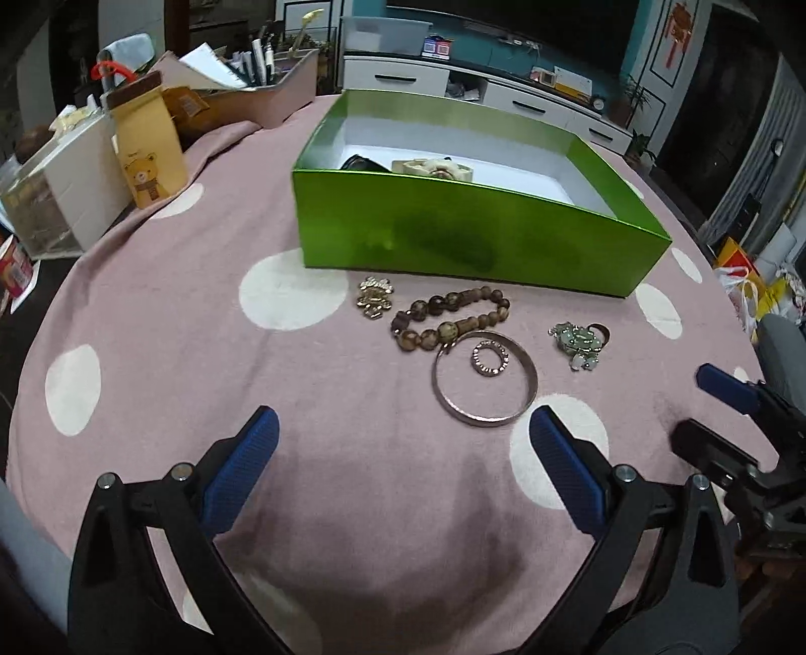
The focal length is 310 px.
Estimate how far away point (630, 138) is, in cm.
152.5
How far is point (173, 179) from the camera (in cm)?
22.9
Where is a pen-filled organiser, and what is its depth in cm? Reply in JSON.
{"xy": [262, 86], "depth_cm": 29.2}
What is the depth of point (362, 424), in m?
0.15
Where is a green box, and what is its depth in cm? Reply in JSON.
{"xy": [469, 242], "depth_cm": 18.3}
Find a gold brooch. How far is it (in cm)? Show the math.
Pixel: (374, 298)
Edge pixels: (371, 318), (378, 278)
Size in the image = √((378 - 371)² + (318 - 278)²) = 41 px
Actual size ≈ 2.4 cm
Distance = focal length × actual size / size in the image = 310 × 2.4 / 41 = 18.1 cm
